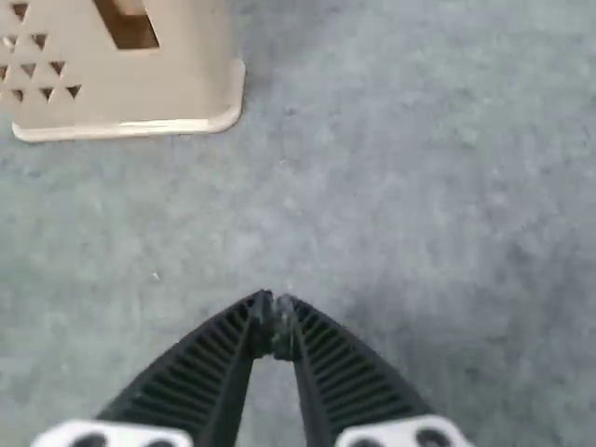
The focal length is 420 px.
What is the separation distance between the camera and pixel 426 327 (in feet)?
0.58

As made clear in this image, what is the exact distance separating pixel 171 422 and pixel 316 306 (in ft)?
0.36

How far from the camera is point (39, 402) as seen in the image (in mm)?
172

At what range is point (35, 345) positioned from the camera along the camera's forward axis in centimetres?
18.5

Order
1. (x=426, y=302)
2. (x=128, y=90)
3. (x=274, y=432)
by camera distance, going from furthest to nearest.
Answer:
(x=128, y=90)
(x=426, y=302)
(x=274, y=432)

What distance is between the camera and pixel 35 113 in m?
0.24

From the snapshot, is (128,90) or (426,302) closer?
(426,302)

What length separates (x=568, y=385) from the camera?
0.527 feet

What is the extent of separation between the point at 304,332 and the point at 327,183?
0.410 ft

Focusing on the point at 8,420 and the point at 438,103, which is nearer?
the point at 8,420

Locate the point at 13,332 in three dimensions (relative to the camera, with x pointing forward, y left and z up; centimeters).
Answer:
(18.9, 13.2, -4.9)

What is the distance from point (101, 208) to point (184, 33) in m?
0.10

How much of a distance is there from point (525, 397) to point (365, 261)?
0.08m

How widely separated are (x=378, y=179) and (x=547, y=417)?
0.416 feet

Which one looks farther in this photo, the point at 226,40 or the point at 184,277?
the point at 226,40

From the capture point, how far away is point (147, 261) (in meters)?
0.20

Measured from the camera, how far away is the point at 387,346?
0.17 metres

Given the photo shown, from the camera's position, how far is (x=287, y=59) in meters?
0.28

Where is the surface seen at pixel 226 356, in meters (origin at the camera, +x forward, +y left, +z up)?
(0.098, 0.019, -0.031)

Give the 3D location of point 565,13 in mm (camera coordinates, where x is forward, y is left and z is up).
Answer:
(289, -178, 146)

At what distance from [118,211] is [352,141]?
132 mm

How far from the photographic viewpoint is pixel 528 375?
0.16 m

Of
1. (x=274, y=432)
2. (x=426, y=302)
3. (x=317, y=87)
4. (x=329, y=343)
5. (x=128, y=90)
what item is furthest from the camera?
(x=317, y=87)
